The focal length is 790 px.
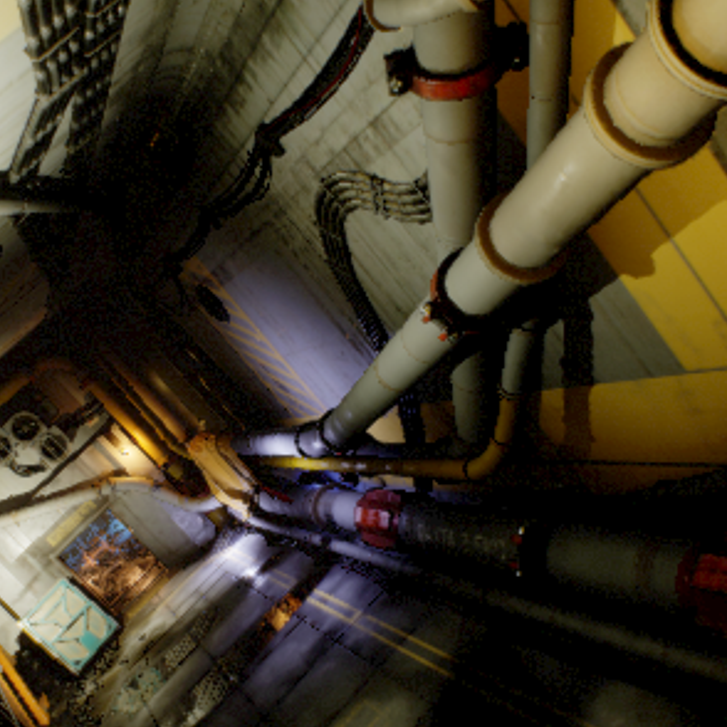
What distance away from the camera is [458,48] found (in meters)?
5.31

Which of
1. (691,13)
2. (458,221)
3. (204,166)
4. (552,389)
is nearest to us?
(691,13)

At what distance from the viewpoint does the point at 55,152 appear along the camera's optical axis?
27.6ft

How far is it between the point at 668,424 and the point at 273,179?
5175mm

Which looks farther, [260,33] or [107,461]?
[107,461]

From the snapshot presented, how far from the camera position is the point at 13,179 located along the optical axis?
24.7ft

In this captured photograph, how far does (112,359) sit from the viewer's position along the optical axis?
1970cm

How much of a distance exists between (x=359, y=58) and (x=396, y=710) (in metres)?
6.86

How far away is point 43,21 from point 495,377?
5.03m

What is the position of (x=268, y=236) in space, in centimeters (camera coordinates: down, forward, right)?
(-165, 1089, -136)

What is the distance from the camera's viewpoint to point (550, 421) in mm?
9021

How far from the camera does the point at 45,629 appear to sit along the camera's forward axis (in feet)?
59.7

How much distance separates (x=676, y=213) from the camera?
5.94 meters

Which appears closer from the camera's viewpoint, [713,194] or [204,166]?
[713,194]

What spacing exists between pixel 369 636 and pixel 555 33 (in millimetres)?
8132

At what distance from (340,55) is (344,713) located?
291 inches

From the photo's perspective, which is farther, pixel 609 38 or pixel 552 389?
pixel 552 389

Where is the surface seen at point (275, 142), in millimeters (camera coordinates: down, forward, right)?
(-2361, 8994, -1031)

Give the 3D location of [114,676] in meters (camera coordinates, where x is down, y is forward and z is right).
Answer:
(7.09, 16.57, -5.64)

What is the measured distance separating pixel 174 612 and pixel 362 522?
7.40 meters

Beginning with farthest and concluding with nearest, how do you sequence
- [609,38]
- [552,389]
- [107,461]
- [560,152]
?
1. [107,461]
2. [552,389]
3. [609,38]
4. [560,152]

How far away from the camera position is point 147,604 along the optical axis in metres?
19.6

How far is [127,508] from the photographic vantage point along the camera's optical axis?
20287mm
